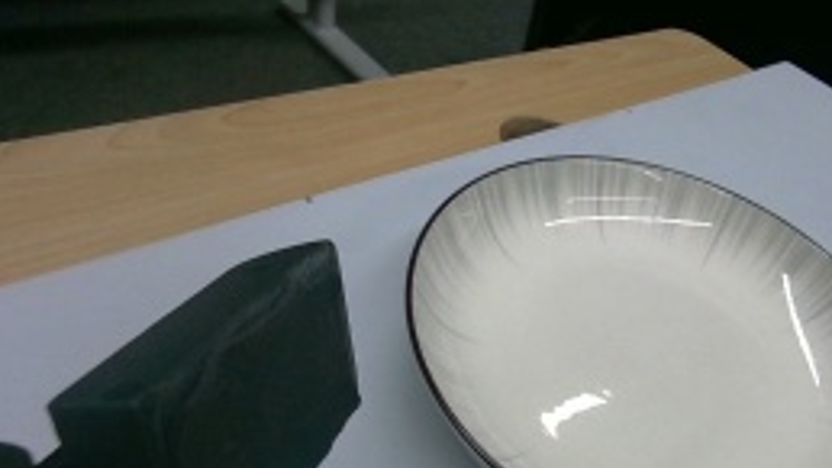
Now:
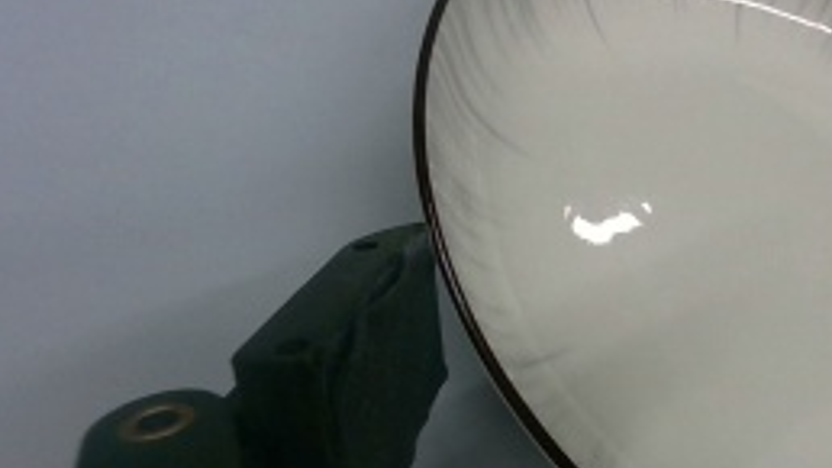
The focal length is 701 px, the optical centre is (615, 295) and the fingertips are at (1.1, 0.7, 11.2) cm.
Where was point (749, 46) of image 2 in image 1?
[614, 244]
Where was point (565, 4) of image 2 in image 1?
[486, 249]
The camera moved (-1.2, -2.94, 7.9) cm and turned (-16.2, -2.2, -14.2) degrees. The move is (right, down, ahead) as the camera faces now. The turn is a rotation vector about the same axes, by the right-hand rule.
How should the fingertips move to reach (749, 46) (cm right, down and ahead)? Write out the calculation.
Match in image 1: (614, 244)
Lens distortion: small
Corrected for the turn = (614, 244) rotated by (16.2, 2.2, 14.2) degrees = (681, 42)
Parallax in x = 681 - 749 = -68 px
Pixels from centre = 681 - 615 = 66 px
Depth = (focal length * move right - pixels from centre * move ahead) / parallax = (701 * (-1.2) - 66 * 7.9) / (-68) = (-841.2 - 521.4) / (-68) = -1362.6 / (-68) = 20.0 cm
Right of the camera = (x - centre x) * depth / focal length = (749 - 615) * 20.0 / 701 = 3.8 cm
Down from the camera = (y - centre y) * depth / focal length = (46 - 295) * 20.0 / 701 = -7.1 cm
From the fingertips = (right, down, depth) - fingertips = (3.8, -7.1, 20.0) - (1.1, 0.7, 11.2) = (2.7, -7.8, 8.8) cm
Would the fingertips close on that exact spot? no
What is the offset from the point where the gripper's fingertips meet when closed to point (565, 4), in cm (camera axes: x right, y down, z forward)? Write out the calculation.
Match in image 1: (486, 249)
Lens distortion: small, but the parallax is too slight for a reliable depth
Depth ~ 16.2 cm
Right of the camera = (x - centre x) * depth / focal length = (565 - 615) * 16.2 / 701 = -1.2 cm
Down from the camera = (y - centre y) * depth / focal length = (4 - 295) * 16.2 / 701 = -6.7 cm
From the fingertips = (right, down, depth) - fingertips = (-1.2, -6.7, 16.2) - (1.1, 0.7, 11.2) = (-2.3, -7.4, 5.0) cm
Would the fingertips close on that exact spot? no
